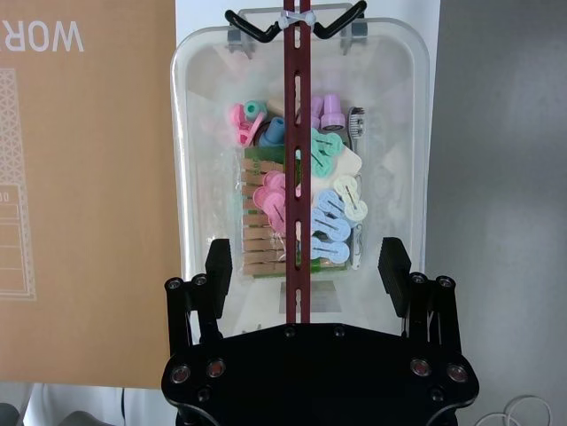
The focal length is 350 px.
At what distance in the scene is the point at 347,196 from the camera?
383 mm

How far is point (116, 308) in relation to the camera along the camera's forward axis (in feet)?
1.650

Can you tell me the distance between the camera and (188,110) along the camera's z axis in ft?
0.895

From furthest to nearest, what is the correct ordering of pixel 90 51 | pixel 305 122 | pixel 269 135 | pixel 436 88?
pixel 436 88 > pixel 90 51 > pixel 269 135 > pixel 305 122

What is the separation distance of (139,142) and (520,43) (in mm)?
985

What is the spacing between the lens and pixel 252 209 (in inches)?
15.27

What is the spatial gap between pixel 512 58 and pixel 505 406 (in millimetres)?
991

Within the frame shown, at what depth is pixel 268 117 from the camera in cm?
40.0

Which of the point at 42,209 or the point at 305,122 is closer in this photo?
the point at 305,122

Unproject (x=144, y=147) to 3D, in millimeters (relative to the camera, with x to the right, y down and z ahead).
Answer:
(-184, -88, 464)

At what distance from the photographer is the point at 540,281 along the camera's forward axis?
38.31 inches

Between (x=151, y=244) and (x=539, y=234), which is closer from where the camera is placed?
(x=151, y=244)

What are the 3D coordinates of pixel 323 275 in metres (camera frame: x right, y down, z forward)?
(0.050, 0.073, 0.415)

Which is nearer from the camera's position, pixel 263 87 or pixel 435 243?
pixel 263 87

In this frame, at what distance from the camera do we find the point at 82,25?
0.443 metres

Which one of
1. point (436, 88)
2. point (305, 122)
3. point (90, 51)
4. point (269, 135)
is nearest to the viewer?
point (305, 122)

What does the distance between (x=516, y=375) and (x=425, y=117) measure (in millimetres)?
1105

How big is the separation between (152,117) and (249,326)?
29.9cm

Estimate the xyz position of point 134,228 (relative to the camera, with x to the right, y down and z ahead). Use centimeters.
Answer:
(-20.6, 2.1, 48.3)

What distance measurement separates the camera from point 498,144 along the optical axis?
3.072ft

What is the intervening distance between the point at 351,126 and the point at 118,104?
305mm

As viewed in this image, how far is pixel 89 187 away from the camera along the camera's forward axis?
1.567ft

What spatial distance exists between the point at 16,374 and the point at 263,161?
506 mm
